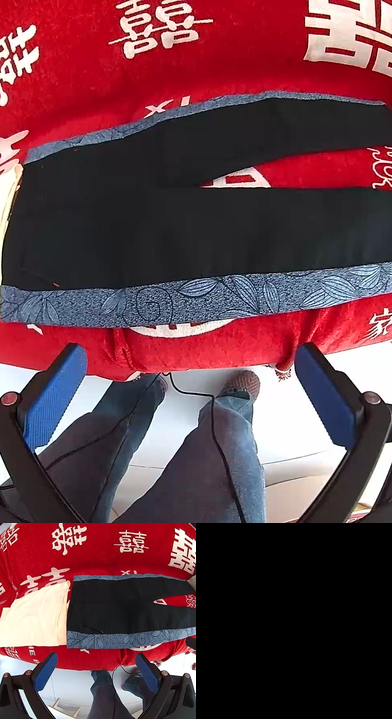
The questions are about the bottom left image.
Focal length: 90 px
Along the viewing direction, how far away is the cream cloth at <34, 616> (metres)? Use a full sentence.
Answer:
Relative to the camera, the cream cloth at <34, 616> sits at a depth of 0.390 m.
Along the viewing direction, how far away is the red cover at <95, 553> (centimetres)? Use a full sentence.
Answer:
Looking through the camera, the red cover at <95, 553> is about 39.9 cm away.
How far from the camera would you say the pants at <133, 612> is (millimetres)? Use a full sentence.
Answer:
Looking through the camera, the pants at <133, 612> is about 346 mm away.
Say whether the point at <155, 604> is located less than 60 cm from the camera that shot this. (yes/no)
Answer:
yes
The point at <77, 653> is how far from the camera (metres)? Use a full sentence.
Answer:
In this image, the depth of the point at <77, 653> is roughly 0.339 m.
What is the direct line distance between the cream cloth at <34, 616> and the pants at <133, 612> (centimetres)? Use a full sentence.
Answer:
Measured in 3D, the distance from the cream cloth at <34, 616> to the pants at <133, 612> is 45.4 cm.
